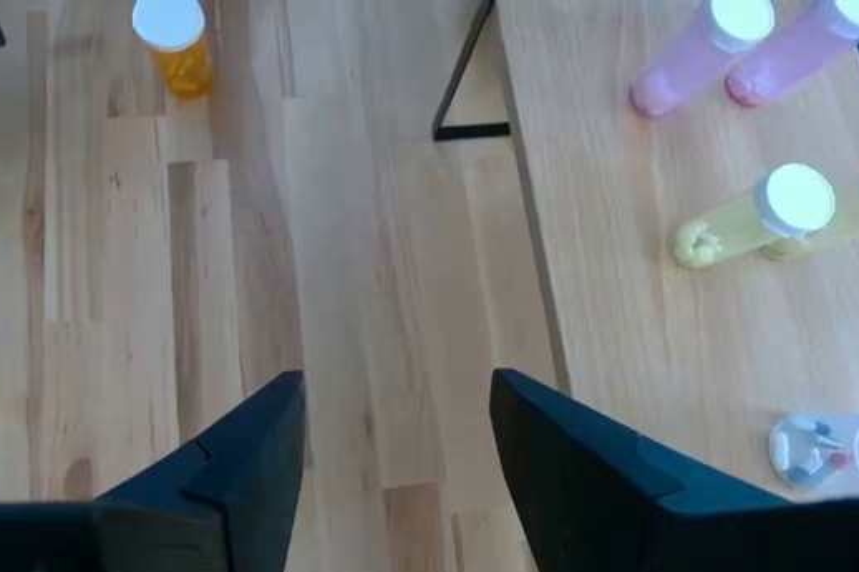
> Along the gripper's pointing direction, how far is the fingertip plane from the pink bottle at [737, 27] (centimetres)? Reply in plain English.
The along-axis distance from the fingertips to the pink bottle at [737, 27] works out to 14.0 centimetres.
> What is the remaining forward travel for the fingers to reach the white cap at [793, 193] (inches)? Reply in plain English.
The along-axis distance from the fingertips to the white cap at [793, 193] works out to 4.0 inches.
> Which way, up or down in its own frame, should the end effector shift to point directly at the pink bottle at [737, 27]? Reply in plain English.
In the gripper frame, pointing straight at the pink bottle at [737, 27] requires the gripper to move up.
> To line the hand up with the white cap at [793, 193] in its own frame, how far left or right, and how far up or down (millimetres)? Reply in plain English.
To center the white cap at [793, 193] on the tool axis, the gripper moves 152 millimetres right and 24 millimetres up.
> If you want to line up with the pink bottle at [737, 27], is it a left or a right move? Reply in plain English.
To line up with the pink bottle at [737, 27], the gripper must shift right.
